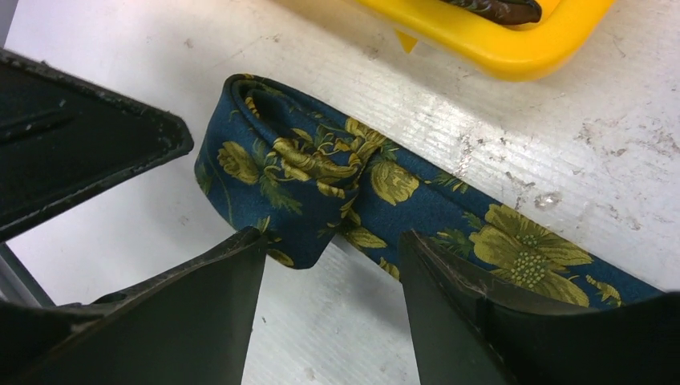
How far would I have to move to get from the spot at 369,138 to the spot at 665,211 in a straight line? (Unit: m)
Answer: 0.124 m.
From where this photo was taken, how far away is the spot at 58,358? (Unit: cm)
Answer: 4.3 cm.
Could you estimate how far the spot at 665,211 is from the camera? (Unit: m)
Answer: 0.134 m.
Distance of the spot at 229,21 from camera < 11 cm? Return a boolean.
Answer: False
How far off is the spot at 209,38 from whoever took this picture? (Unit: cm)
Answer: 23.0 cm.
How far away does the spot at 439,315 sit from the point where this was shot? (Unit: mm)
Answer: 93 mm.
